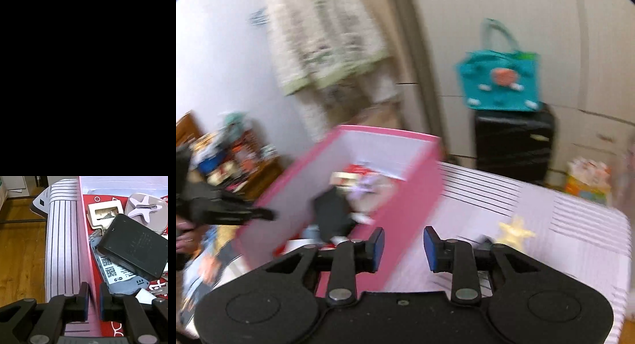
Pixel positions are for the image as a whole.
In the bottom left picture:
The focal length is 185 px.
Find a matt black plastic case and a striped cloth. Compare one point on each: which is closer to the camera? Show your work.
Matt black plastic case: pixel (135, 245), depth: about 23.7 cm
Striped cloth: pixel (63, 239), depth: about 29.1 cm
Comparison: 23.7 < 29.1
Answer: matt black plastic case
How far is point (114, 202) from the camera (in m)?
0.286
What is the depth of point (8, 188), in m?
1.222
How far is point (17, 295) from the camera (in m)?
0.902
